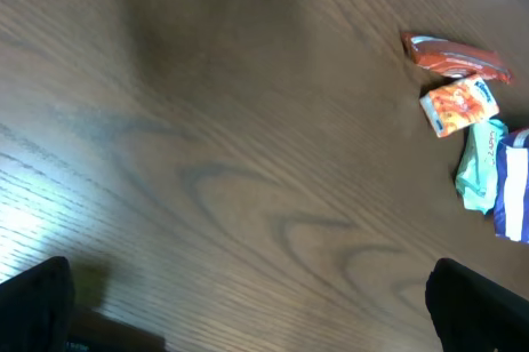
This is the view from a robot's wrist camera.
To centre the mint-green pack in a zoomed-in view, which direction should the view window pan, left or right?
right

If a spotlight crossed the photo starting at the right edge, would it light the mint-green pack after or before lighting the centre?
before

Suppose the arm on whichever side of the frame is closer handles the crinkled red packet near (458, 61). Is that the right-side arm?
yes

